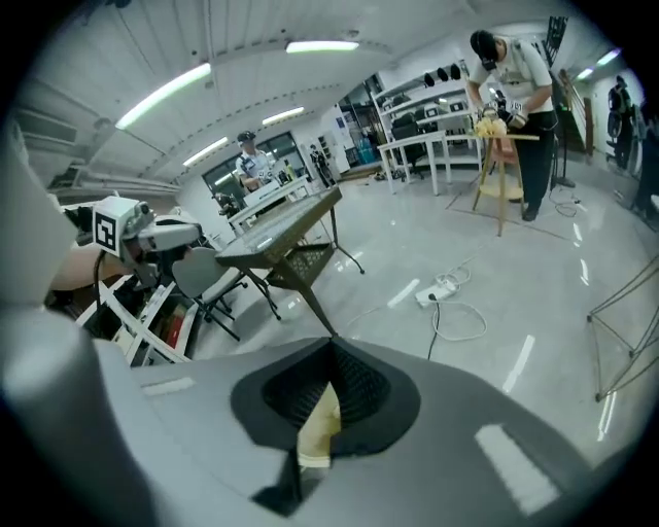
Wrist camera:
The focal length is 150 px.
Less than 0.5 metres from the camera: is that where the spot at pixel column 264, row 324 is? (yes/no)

no

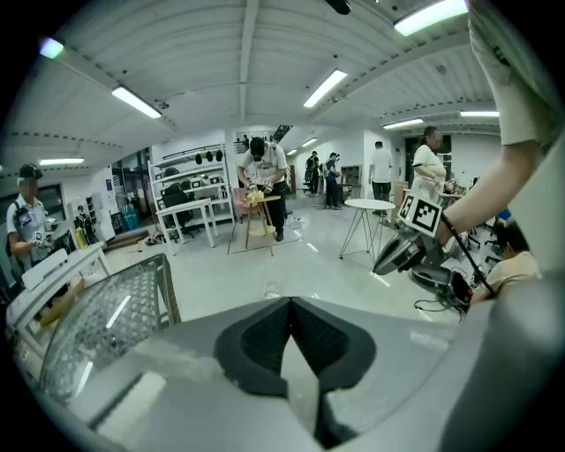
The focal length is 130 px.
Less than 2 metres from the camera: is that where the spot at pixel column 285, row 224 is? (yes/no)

no

